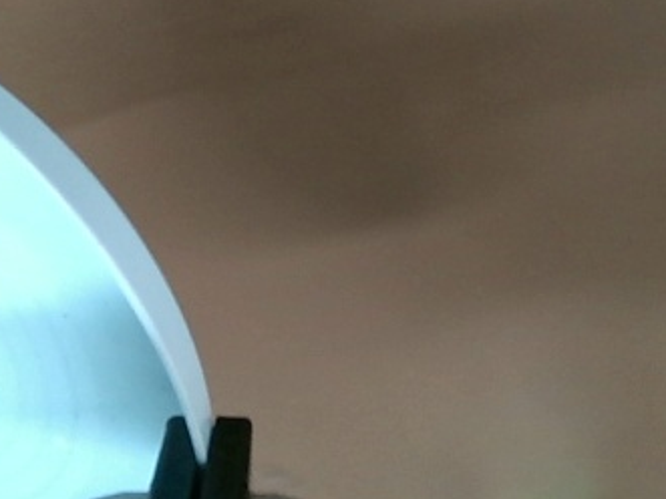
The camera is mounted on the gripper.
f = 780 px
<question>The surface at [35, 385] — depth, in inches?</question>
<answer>Its depth is about 6.6 inches.</answer>
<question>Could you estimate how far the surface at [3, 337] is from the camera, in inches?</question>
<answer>The depth is 6.4 inches.</answer>
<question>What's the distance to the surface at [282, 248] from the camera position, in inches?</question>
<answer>Somewhere near 20.2 inches.</answer>
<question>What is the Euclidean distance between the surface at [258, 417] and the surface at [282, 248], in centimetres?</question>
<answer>That's roughly 15.7 centimetres.</answer>
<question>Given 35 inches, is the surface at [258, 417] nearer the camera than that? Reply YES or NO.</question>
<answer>YES.</answer>
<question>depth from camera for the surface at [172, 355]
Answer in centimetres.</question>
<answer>It's 13.6 centimetres away.</answer>
